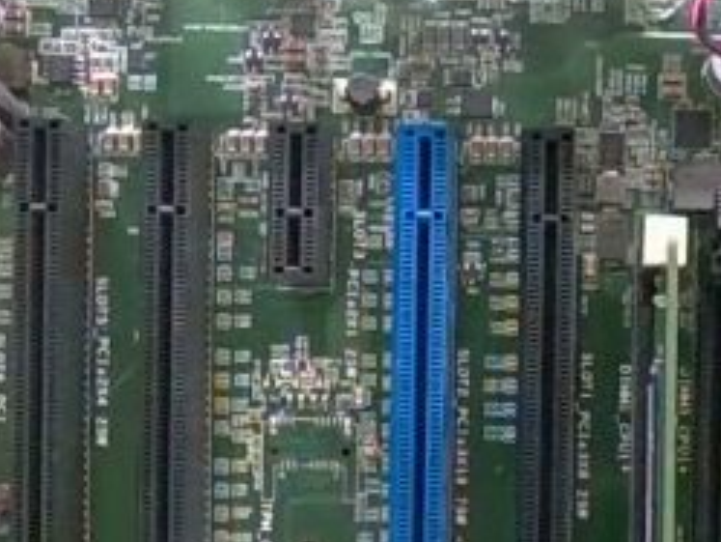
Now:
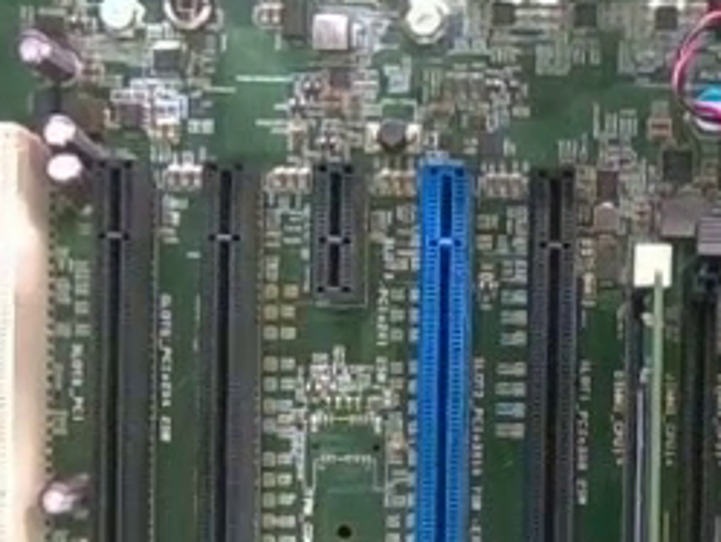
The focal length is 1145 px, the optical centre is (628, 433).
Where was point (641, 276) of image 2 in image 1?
[651, 254]
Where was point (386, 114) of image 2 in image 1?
[356, 68]
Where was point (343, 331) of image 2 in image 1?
[306, 319]
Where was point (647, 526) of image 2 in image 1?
out of view
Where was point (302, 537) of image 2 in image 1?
out of view
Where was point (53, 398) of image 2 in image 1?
out of view
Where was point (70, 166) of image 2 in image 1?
out of view
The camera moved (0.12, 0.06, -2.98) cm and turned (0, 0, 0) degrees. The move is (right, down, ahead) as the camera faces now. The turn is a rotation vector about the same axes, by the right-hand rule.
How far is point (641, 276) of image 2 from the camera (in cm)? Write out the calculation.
Match in image 1: (651, 254)
Lens distortion: small
Corrected for the turn = (651, 254) rotated by (0, 0, 0) degrees = (651, 254)
Parallax in y = 254 - 276 = -22 px
Pixels from centre = 254 - 433 = -179 px
Depth = (focal length * move down - pixels from centre * move ahead) / parallax = (1145 * 0.06 - (-179) * (-2.98)) / (-22) = (68.7 - 533.42) / (-22) = -464.72 / (-22) = 21.1 cm
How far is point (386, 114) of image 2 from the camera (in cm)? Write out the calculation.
Match in image 1: (356, 68)
Lens distortion: small
Corrected for the turn = (356, 68) rotated by (0, 0, 0) degrees = (356, 68)
Parallax in y = 68 - 114 = -46 px
Pixels from centre = 68 - 433 = -365 px
Depth = (focal length * move down - pixels from centre * move ahead) / parallax = (1145 * 0.06 - (-365) * (-2.98)) / (-46) = (68.7 - 1087.7) / (-46) = -1019 / (-46) = 22.2 cm
